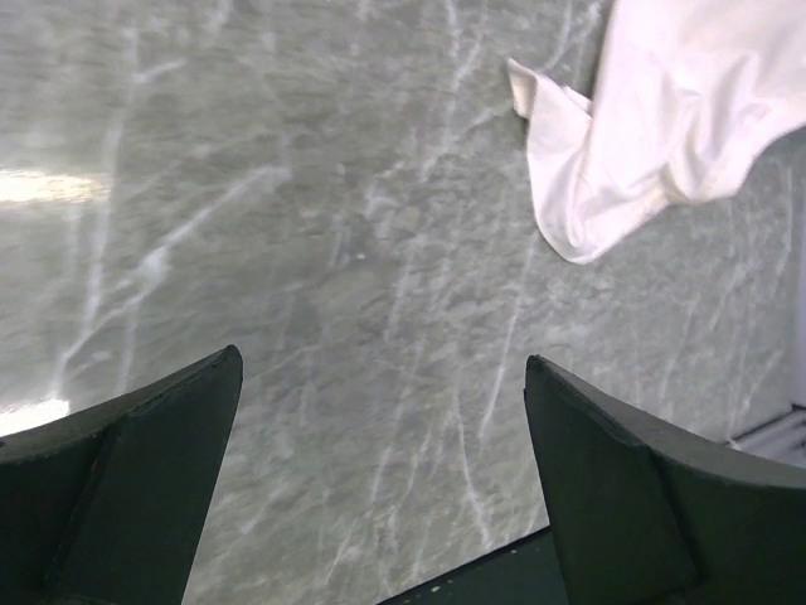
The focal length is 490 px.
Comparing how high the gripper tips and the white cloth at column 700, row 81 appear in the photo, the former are lower.
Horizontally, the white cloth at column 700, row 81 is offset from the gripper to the right.
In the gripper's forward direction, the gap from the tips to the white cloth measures 13.4 in.
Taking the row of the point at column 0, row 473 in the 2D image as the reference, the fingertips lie above it.
